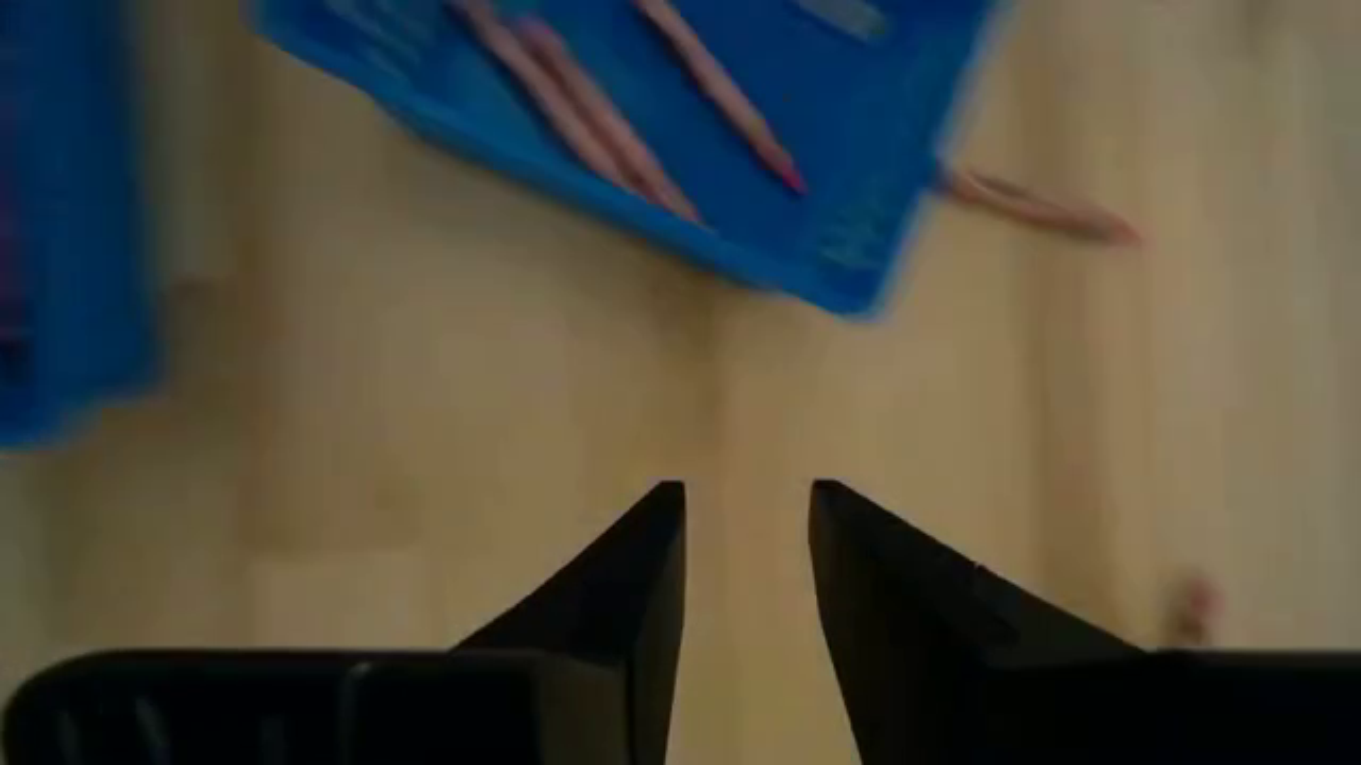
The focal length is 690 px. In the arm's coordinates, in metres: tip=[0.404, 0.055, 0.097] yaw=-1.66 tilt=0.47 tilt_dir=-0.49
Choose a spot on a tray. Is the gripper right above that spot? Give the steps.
Tray: pixel (853, 96)
Spot straight below the gripper: (656, 471)
Gap right in the image ≈ 0.063 m
Gap up in the image ≈ 0.121 m
Image right, in the arm's axes = (cos(yaw), sin(yaw)) = (cos(-1.66), sin(-1.66)) = (-0.089, -0.996)
Image up, in the arm's axes = (-sin(yaw), cos(yaw)) = (0.996, -0.089)
Move = gap right × image right + gap up × image up = 0.063 × (-0.089, -0.996) + 0.121 × (0.996, -0.089) = (0.115, -0.074) m
Target = tip + move = (0.404, 0.055) + (0.115, -0.074) = (0.519, -0.019) m
Length of the move = √(0.115² + (-0.074)²) = 0.137 m
Lined up (within 0.02 m)? 0.137 ≥ 0.02, so no
